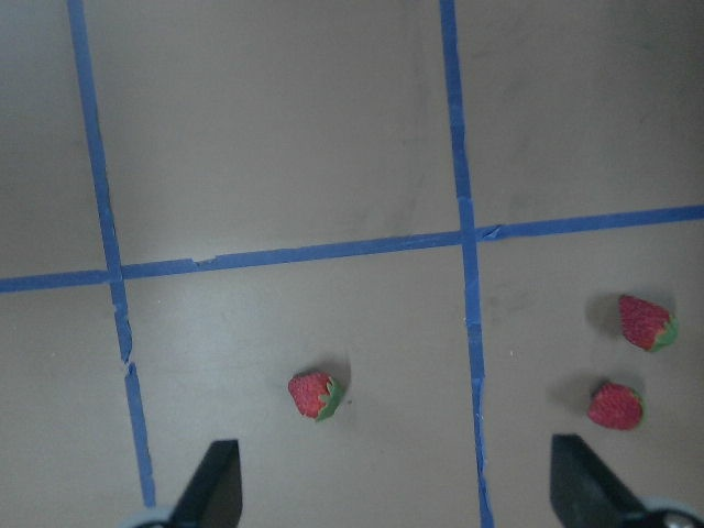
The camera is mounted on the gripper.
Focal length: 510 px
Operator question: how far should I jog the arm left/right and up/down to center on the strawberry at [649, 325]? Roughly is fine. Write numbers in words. eighteen centimetres to the right; zero centimetres up
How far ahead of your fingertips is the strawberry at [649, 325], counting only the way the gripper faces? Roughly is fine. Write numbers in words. seventeen centimetres
